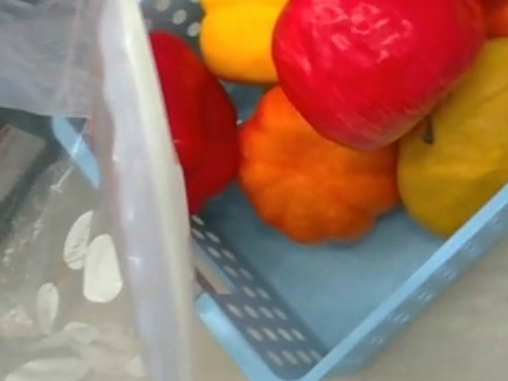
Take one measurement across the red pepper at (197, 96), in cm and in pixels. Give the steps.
Real size ≈ 8.1 cm
Edges: (185, 41), (218, 192)
Apparent size = √((218 − 185)² + (192 − 41)²) = 155 px
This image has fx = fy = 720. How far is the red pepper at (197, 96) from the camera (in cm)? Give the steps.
Depth = focal length × real size / apparent size = 720 × 8.1 / 155 = 37.6 cm
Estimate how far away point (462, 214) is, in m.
0.309
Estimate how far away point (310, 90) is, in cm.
27.5
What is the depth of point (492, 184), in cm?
29.9
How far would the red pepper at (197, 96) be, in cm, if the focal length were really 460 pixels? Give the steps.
Depth = focal length × real size / apparent size = 460 × 8.1 / 155 = 24.0 cm
